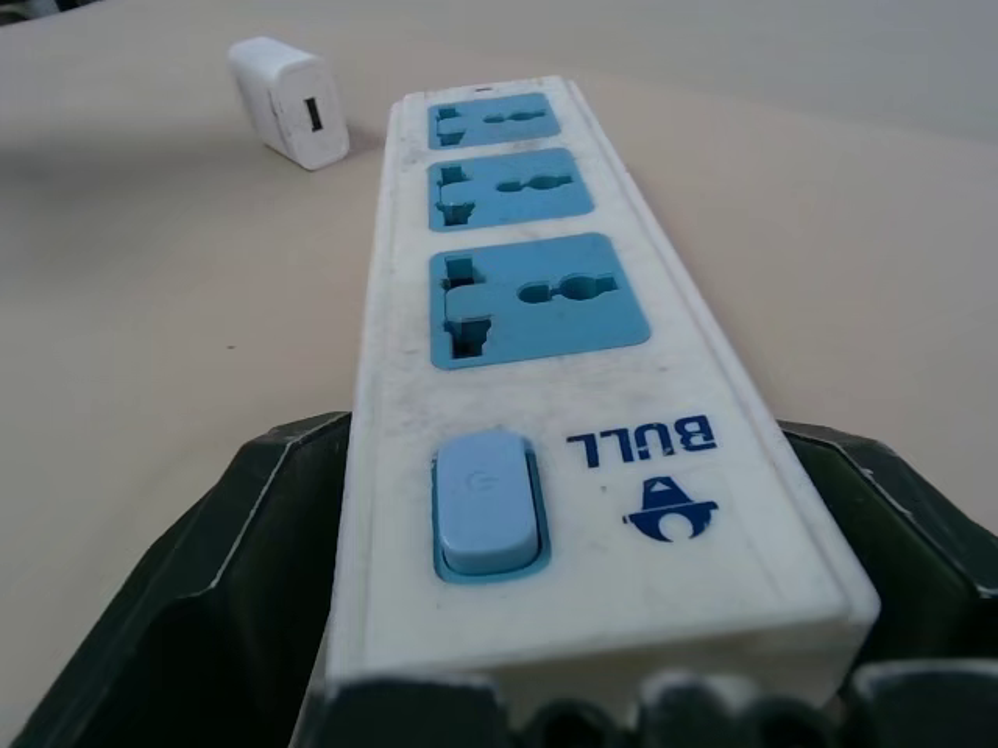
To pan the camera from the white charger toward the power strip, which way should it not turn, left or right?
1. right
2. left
2
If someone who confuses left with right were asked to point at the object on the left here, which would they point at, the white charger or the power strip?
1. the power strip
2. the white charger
1
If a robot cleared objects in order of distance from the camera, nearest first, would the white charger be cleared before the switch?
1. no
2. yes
1
